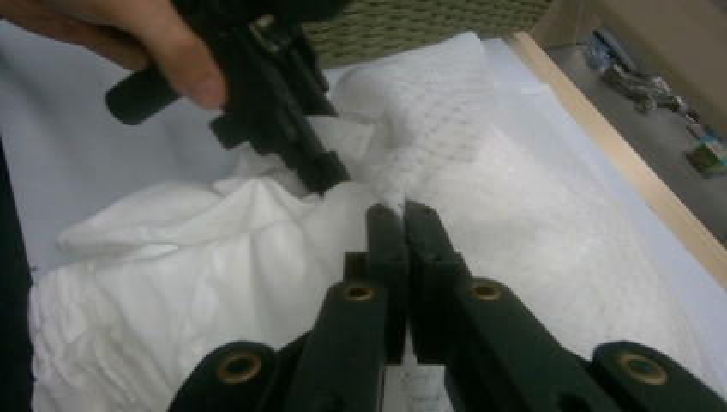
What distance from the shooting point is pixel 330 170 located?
0.638 ft

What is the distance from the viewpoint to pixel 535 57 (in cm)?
46.6

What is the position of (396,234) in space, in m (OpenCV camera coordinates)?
(0.008, 0.007, 0.092)

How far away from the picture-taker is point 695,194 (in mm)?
1605

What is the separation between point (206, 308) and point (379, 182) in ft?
0.346

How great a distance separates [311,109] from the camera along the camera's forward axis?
0.232 metres

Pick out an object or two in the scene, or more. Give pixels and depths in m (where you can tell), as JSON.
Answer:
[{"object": "cloth", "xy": [187, 258], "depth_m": 0.180}, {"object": "bag", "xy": [515, 198]}]

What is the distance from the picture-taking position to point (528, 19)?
0.447 meters

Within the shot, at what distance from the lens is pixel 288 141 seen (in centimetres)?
18.4

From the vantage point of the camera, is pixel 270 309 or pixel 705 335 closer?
pixel 270 309

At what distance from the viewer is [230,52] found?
162mm

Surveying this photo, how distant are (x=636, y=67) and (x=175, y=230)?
2.199 m

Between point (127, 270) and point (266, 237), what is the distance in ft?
0.217

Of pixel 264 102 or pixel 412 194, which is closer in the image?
pixel 412 194

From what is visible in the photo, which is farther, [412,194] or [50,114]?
[50,114]

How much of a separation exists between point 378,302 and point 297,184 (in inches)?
5.77

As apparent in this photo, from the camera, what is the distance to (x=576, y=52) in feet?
6.165

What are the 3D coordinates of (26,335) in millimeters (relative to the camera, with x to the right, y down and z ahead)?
(-174, 67, 192)
